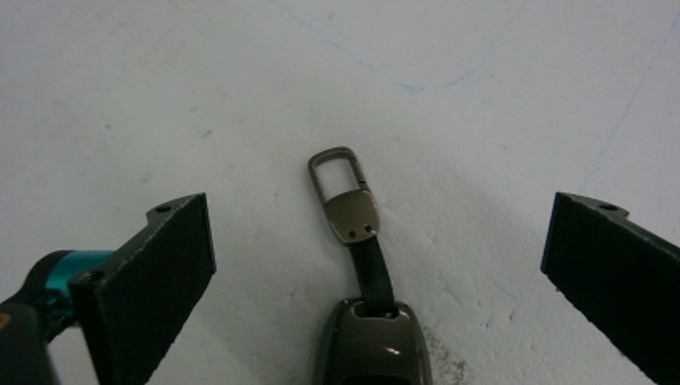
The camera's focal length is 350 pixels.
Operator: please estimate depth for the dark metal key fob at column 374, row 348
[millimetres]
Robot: Approx. 115 millimetres
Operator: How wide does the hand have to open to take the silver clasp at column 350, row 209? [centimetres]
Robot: Approx. 2.0 centimetres
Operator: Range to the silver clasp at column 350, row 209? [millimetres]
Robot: Approx. 139 millimetres
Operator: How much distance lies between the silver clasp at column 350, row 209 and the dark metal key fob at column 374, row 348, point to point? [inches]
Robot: Approx. 2.0 inches
